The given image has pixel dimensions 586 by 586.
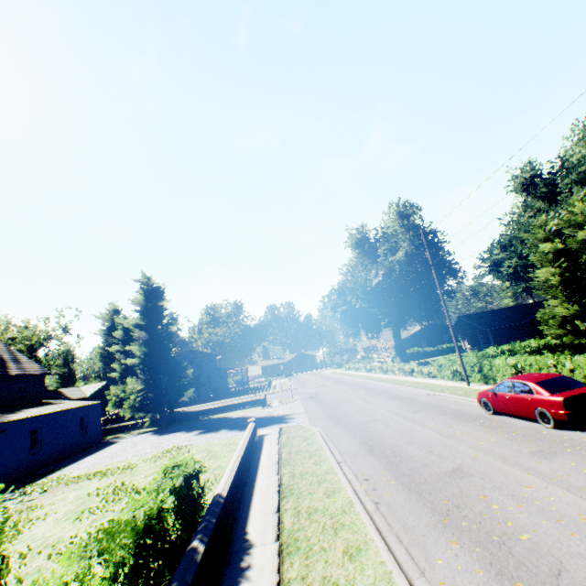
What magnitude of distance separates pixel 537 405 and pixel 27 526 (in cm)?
1854

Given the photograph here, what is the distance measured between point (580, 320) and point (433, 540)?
28.6 m

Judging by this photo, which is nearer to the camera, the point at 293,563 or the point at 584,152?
the point at 293,563

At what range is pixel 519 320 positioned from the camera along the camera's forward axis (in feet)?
113

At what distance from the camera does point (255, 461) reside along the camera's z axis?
12.3 metres

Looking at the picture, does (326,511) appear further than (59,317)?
No

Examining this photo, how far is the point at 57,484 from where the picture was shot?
48.3ft

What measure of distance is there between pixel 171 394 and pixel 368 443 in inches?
906

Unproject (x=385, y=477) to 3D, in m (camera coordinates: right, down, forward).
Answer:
(2.82, 5.60, 8.89)

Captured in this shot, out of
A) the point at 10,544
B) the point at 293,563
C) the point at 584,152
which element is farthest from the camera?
the point at 584,152

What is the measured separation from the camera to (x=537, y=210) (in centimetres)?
4431

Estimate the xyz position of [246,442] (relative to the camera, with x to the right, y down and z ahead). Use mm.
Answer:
(-2049, 6634, 12984)

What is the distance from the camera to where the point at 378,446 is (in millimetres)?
11750

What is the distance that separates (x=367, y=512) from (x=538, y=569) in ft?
11.3

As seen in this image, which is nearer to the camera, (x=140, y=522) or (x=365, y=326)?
(x=140, y=522)

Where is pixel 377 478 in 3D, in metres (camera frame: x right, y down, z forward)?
(2.58, 5.65, 8.93)

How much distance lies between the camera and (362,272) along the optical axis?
46375mm

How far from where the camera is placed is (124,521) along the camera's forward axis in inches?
188

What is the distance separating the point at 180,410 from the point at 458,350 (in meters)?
37.1

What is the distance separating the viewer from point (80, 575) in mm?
4324

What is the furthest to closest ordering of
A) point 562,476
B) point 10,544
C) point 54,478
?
point 54,478 > point 10,544 > point 562,476

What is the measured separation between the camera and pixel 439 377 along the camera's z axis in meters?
25.4

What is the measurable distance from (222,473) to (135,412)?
21467mm
